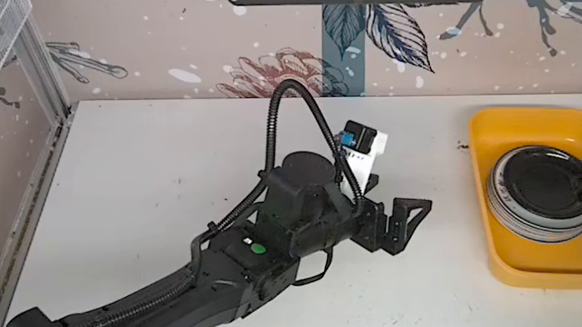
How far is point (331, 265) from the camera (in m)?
0.726
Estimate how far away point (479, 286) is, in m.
0.970
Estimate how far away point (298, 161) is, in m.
0.642
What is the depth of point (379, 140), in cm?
71.0
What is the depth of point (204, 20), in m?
1.125
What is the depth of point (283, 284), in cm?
63.3
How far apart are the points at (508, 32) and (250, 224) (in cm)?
72.9
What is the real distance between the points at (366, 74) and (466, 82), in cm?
20.3
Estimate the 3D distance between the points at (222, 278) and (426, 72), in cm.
77.6
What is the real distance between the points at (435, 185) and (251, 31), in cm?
44.7
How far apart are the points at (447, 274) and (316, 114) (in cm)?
43.4
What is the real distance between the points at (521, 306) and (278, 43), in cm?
64.1
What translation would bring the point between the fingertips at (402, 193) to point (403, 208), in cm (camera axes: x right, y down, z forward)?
-1.3, 1.1, -10.1
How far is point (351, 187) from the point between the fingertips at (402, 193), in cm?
14.1
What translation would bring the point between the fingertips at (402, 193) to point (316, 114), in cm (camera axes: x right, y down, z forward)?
-11.3, -9.5, -11.5
